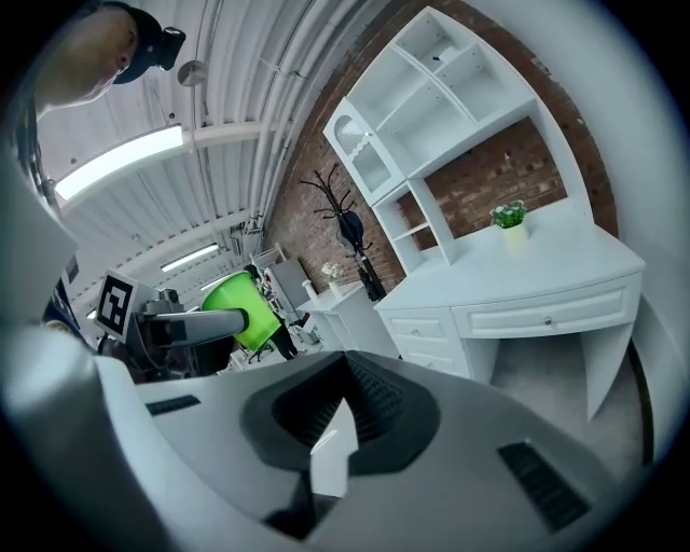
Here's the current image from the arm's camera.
Prompt: Going by depth from the camera, is the spot at x=337, y=209 the nearer one relative to the cup located at x=239, y=302?
Response: No.

Prompt: What's the range from the camera to the spot at x=467, y=301? Use centimeters.
Response: Approximately 45.8 cm.

Prompt: From the camera, how far is the spot at x=478, y=298? Use centimeters.
Response: Approximately 43.1 cm.

